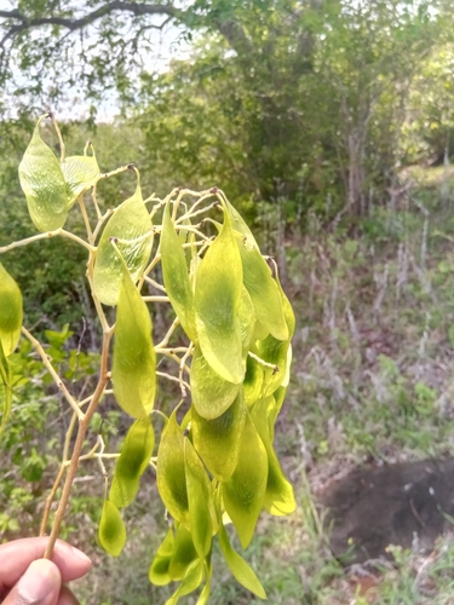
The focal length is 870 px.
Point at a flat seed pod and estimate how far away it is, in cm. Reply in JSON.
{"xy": [220, 305], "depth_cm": 32.9}
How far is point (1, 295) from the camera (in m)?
0.382
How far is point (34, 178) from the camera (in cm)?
38.2
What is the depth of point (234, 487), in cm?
36.5
